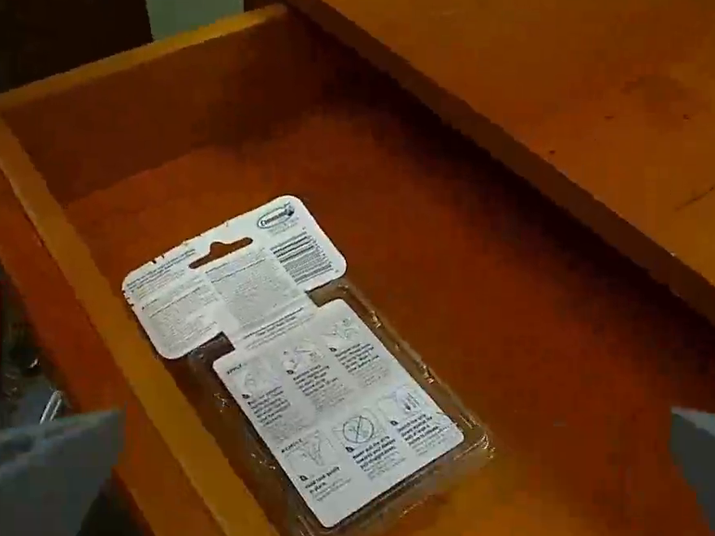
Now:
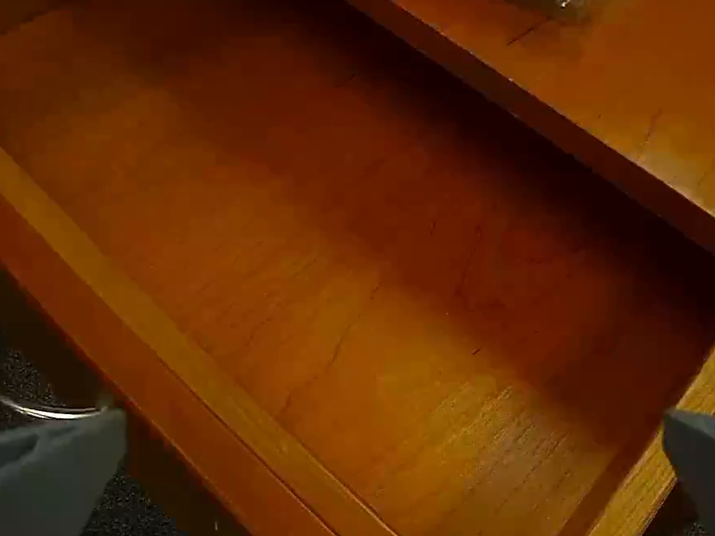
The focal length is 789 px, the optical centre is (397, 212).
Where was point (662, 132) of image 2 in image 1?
out of view
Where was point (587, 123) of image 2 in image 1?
out of view
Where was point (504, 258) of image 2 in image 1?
[658, 457]
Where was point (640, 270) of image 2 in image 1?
out of view
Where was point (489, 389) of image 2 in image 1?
out of view
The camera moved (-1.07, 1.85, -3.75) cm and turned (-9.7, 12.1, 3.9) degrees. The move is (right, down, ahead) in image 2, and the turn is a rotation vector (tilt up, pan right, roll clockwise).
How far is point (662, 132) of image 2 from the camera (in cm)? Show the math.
Match in image 1: out of view, so can't triangulate
Depth ~ 34.3 cm
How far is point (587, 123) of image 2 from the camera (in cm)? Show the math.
Match in image 1: out of view, so can't triangulate
Depth ~ 34.0 cm
